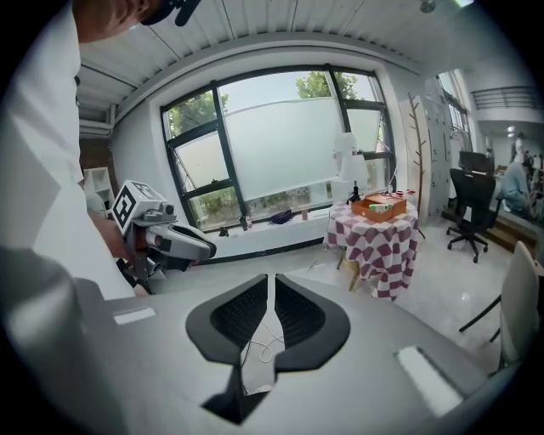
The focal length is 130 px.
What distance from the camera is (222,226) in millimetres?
1973

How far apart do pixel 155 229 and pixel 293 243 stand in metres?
1.671

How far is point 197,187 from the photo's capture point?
178.5 cm

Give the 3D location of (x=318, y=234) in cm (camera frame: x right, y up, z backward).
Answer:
(62.5, -29.0, -167.5)

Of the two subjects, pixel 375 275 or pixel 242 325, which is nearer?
pixel 242 325

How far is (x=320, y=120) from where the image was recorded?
59.15 inches

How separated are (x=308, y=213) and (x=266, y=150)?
3.483ft

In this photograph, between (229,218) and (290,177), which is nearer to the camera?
(290,177)

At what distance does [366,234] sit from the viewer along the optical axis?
1.908 feet

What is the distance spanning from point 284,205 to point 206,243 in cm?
180.6

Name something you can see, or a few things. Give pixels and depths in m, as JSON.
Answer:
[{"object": "container", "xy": [373, 213], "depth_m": 0.590}, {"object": "checked table", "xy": [382, 247], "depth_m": 0.553}]

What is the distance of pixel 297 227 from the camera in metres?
1.636

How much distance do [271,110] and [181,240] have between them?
193.5 centimetres

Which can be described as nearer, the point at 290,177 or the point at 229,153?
the point at 229,153

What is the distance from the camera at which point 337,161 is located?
1185 millimetres

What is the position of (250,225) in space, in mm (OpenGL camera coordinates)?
(-306, -167, -1759)

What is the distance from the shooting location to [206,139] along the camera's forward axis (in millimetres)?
1559

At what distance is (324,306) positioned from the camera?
0.198 feet
